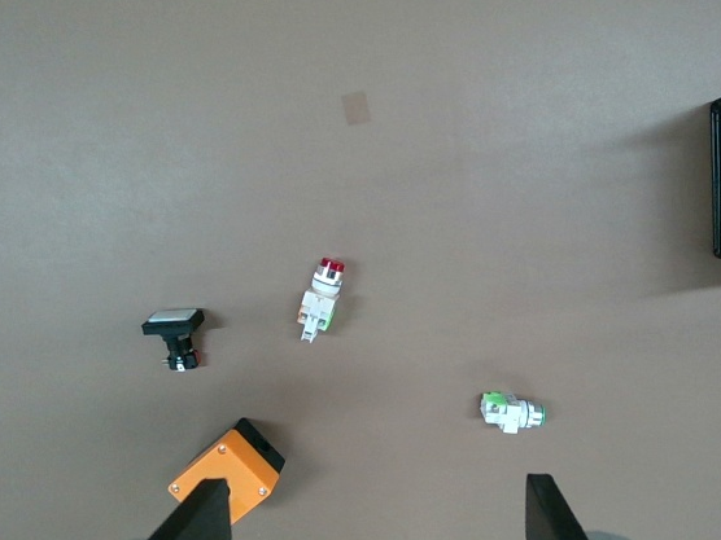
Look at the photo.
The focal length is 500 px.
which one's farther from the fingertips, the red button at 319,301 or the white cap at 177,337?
the white cap
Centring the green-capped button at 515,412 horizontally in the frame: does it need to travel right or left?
left
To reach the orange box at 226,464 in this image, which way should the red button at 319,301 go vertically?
down
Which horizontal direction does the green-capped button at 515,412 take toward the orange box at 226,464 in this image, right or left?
left
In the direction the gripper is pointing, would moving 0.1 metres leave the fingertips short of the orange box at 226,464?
yes
